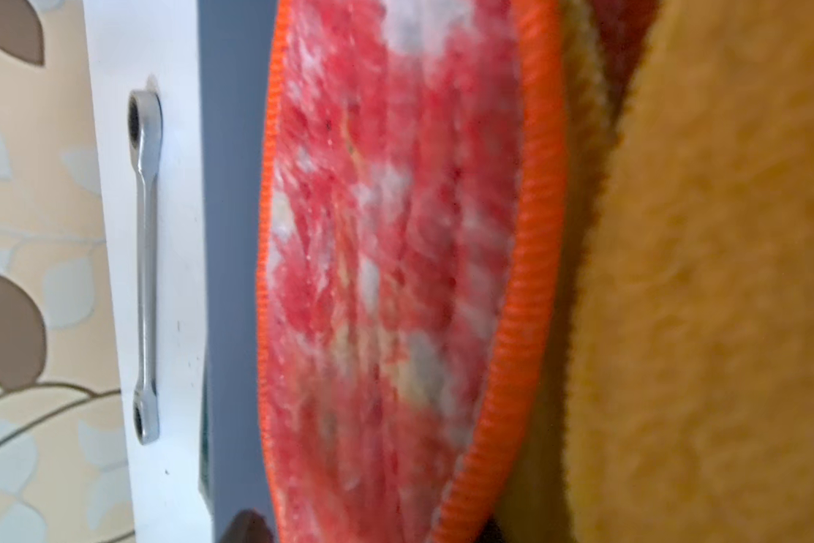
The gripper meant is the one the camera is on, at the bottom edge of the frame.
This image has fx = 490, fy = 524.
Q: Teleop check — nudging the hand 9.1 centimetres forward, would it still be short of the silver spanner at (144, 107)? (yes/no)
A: yes
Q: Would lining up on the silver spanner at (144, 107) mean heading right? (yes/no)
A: no
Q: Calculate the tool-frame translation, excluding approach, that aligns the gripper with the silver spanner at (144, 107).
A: left: 11.3 centimetres / up: 3.7 centimetres
